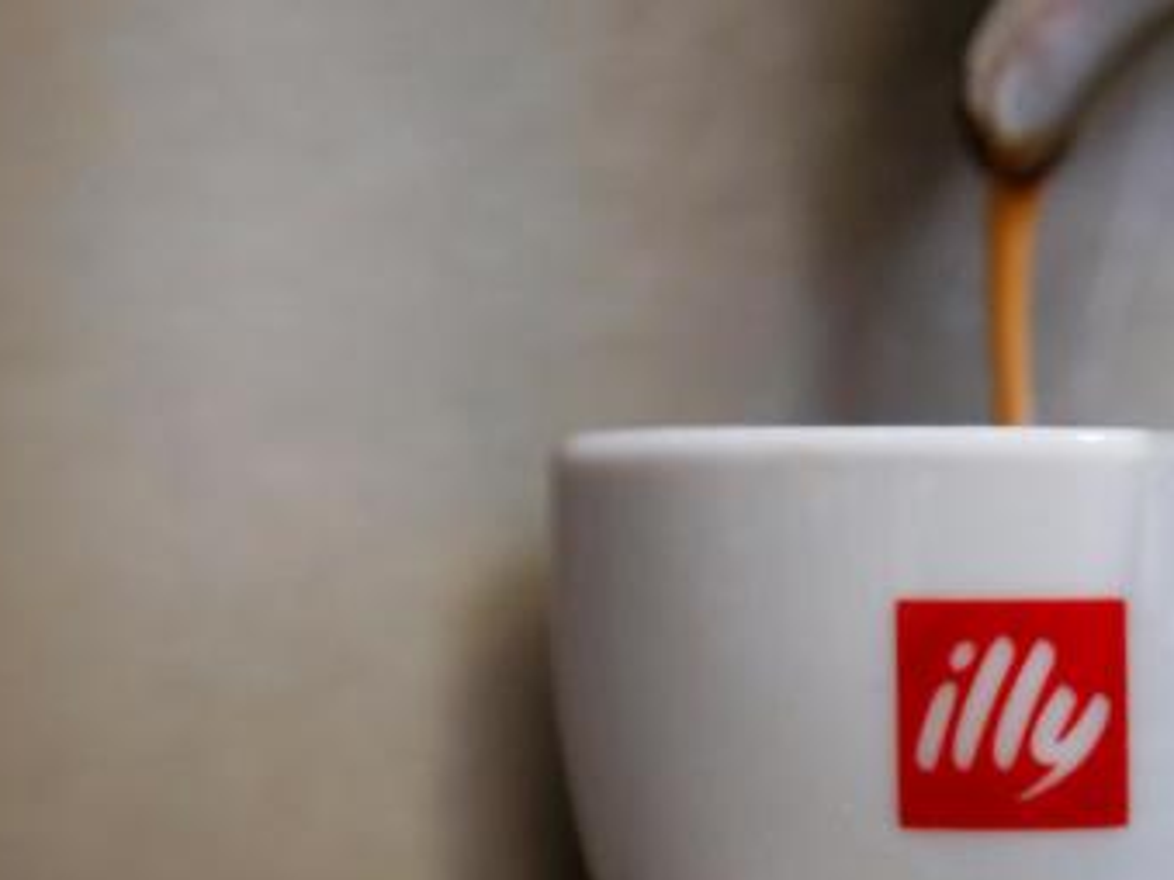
**Question:** I want to know how far the drip of coffee @ (1012, 299) is from the cup rim @ (978, 441).
**Answer:** 1.4 inches

